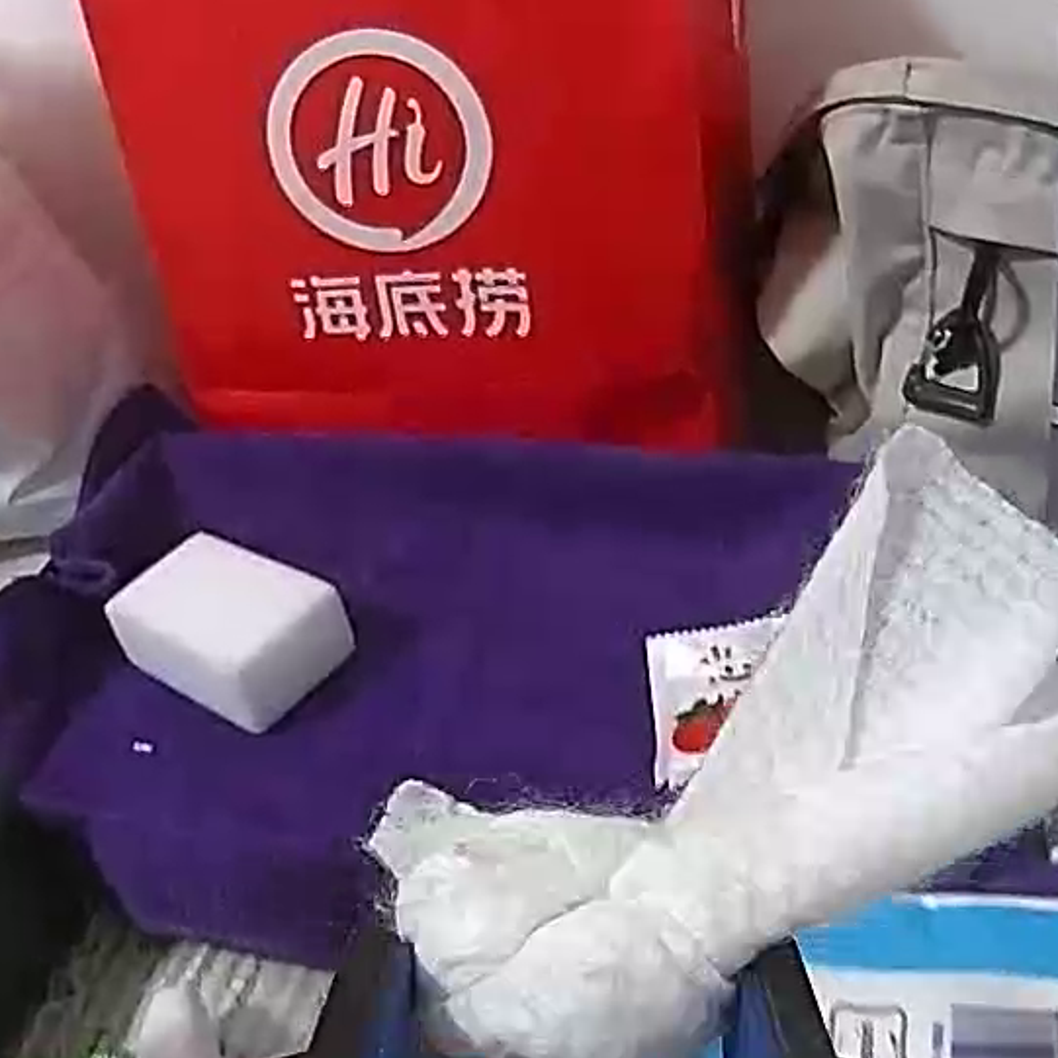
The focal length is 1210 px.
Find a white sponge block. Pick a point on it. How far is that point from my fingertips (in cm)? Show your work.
Where the fingertips would meet: pixel (581, 994), depth ≈ 12.9 cm
White sponge block: pixel (227, 605), depth ≈ 39.5 cm
Ahead = object depth - fingertip depth = 39.5 - 12.9 = 26.6 cm
Right of the fingertips ≈ -11.7 cm
Down from the fingertips ≈ -5.6 cm
Distance = √(ahead² + right² + down²) = √(26.6² + (-11.7)² + (-5.6)²) = 29.6 cm
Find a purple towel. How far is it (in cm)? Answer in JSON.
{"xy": [472, 605], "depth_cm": 43.3}
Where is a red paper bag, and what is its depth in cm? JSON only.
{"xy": [433, 116], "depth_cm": 38.1}
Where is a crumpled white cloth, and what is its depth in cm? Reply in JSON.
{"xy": [746, 800], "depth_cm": 12.5}
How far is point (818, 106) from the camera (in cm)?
38.8
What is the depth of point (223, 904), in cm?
31.2
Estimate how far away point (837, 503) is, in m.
0.420
